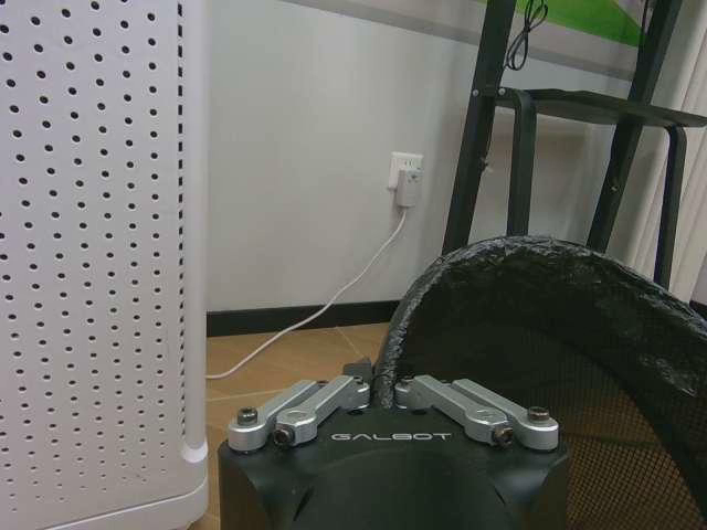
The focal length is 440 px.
Looking at this photo, what's the depth of the wall socket located at [407, 161]? Measure in meters. A rough figure will do. -> 1.03
i need the depth for the trash bin located at [541, 331]
Measure in meters. A rough figure will do. -> 0.29
How much distance separates the camera from point [53, 267]? Measure in meters. A rough figure will do. -> 0.34
